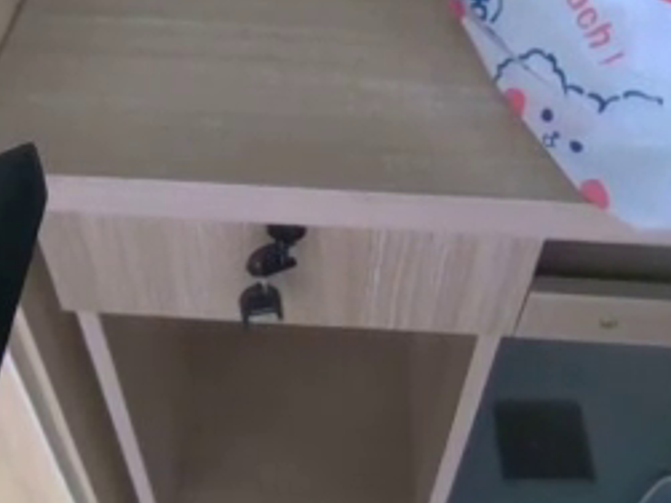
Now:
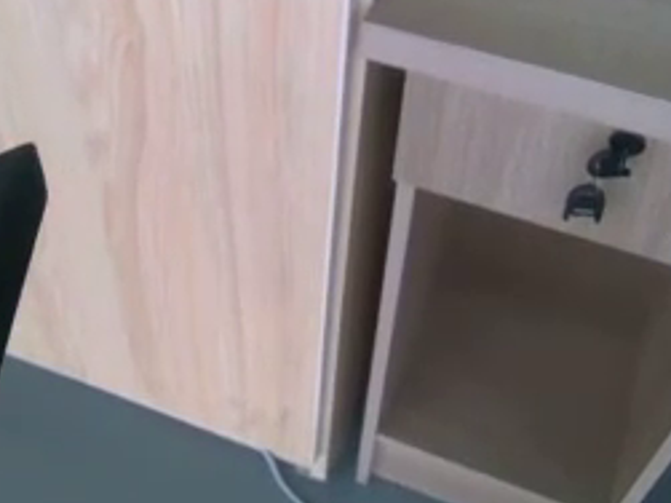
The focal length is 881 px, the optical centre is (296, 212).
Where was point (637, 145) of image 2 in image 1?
[296, 232]
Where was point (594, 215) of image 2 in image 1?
[274, 310]
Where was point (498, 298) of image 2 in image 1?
[263, 341]
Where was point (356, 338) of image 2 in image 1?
[107, 448]
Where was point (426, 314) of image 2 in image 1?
[191, 381]
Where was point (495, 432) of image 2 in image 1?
[287, 487]
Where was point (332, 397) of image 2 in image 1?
out of view
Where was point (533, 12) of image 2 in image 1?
[148, 109]
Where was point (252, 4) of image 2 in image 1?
out of view
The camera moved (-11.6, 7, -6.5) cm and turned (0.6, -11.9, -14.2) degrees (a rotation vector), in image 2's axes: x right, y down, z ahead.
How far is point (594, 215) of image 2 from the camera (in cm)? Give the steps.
Match in image 1: (274, 310)
Lens distortion: small
Without the rotation = (274, 310) rotated by (-0.6, 11.9, 14.2) degrees = (432, 335)
Disparity in x = 432 - 594 = -162 px
Pixels from centre = 432 - 296 = 136 px
Depth = (focal length * move right - pixels from centre * move ahead) / disparity = (881 * (-11.6) - 136 * (-6.5)) / (-162) = (-10219.6 - (-884)) / (-162) = -9335.6 / (-162) = 57.6 cm
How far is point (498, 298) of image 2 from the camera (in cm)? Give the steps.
Match in image 1: (263, 341)
Lens distortion: small
Without the rotation = (263, 341) rotated by (-0.6, 11.9, 14.2) degrees = (413, 362)
Disparity in x = 413 - 498 = -85 px
Pixels from centre = 413 - 296 = 117 px
Depth = (focal length * move right - pixels from centre * move ahead) / disparity = (881 * (-11.6) - 117 * (-6.5)) / (-85) = (-10219.6 - (-760.5)) / (-85) = -9459.1 / (-85) = 111.3 cm
